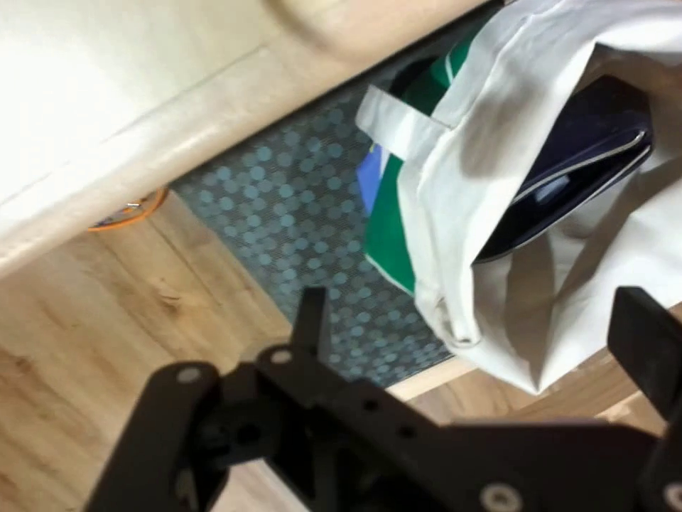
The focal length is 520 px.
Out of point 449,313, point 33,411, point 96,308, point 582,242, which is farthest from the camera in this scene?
point 33,411

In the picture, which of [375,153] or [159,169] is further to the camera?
[375,153]

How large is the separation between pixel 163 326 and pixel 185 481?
3.609 feet

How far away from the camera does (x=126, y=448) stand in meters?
0.090

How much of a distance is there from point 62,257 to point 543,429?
1117 millimetres

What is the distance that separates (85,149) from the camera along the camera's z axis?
0.200m

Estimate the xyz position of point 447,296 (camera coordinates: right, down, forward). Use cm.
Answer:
(6.5, 2.5, 31.2)

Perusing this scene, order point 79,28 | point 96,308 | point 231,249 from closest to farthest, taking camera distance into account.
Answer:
point 79,28 → point 231,249 → point 96,308

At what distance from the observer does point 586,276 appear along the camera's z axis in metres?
0.378

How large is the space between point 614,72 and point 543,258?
16.8 centimetres

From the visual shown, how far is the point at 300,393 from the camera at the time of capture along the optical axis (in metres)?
0.102

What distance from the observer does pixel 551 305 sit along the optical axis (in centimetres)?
41.3

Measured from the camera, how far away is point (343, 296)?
1.824ft

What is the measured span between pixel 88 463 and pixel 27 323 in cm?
39.5

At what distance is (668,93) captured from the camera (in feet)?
1.252

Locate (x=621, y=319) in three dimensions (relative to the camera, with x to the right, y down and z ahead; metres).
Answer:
(0.083, 0.019, 0.150)

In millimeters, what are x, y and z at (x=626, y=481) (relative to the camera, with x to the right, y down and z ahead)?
(46, 36, 80)

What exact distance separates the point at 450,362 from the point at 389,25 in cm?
49.0

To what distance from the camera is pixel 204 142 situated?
0.662 ft

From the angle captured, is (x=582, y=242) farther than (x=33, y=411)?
No

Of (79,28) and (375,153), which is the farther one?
(375,153)

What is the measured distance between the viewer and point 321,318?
0.136 meters

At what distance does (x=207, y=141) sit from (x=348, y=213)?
1.039 feet
